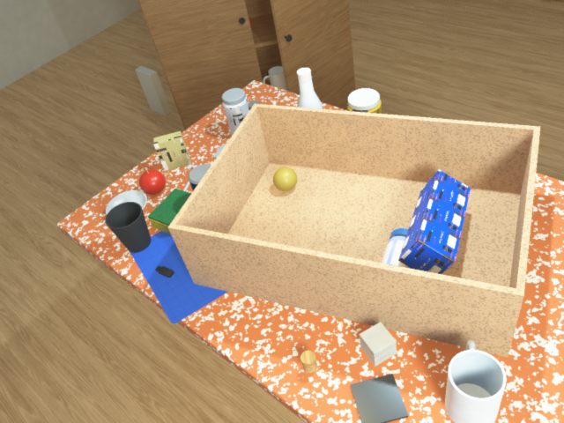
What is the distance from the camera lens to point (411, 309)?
856 millimetres

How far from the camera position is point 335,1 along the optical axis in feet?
7.13

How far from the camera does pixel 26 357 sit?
205.0cm

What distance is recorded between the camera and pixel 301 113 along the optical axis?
1.16 metres

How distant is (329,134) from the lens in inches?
46.13

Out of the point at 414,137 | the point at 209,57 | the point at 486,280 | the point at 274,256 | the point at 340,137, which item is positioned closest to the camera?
the point at 274,256

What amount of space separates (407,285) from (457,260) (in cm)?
23.4

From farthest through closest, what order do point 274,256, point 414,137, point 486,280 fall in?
point 414,137 → point 486,280 → point 274,256

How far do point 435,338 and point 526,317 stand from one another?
0.16m

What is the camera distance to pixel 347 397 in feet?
2.79

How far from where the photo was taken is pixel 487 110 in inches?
104.64

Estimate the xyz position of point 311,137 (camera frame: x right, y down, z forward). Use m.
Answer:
(0.068, -0.171, 1.197)

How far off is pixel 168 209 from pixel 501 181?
728 mm

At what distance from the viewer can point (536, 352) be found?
2.790ft

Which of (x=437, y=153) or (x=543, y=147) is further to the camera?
(x=543, y=147)

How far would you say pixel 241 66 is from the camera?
2.39m

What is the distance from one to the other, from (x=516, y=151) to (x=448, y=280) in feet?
1.31

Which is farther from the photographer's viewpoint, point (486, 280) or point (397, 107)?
point (397, 107)

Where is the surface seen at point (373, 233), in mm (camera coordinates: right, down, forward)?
(190, 45, 1085)

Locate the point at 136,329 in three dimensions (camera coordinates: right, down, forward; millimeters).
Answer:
(-576, 465, 2057)

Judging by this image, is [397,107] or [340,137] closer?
[340,137]

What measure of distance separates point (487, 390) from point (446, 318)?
0.12m

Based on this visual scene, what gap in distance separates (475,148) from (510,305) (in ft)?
1.32
